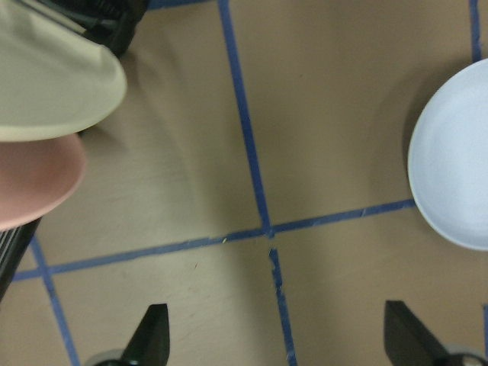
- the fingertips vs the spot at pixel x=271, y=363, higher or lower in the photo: higher
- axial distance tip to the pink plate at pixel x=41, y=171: 118 mm
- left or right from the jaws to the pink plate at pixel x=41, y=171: left
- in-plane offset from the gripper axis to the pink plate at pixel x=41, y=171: left: 171 mm, up: 54 mm
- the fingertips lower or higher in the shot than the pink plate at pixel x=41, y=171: lower
